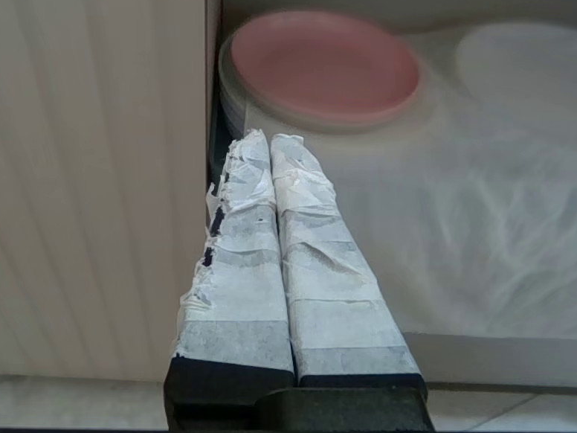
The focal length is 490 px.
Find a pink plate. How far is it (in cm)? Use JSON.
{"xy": [325, 67], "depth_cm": 51.5}
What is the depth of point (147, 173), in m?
0.394
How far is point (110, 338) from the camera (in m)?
0.579
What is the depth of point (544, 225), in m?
0.461
